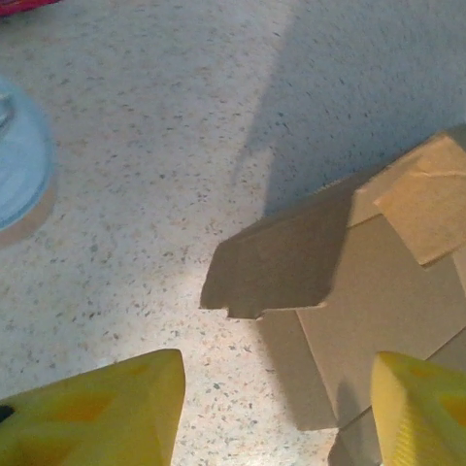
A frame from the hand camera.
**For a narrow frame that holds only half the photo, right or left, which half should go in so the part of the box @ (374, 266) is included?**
right

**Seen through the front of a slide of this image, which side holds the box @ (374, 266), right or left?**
right

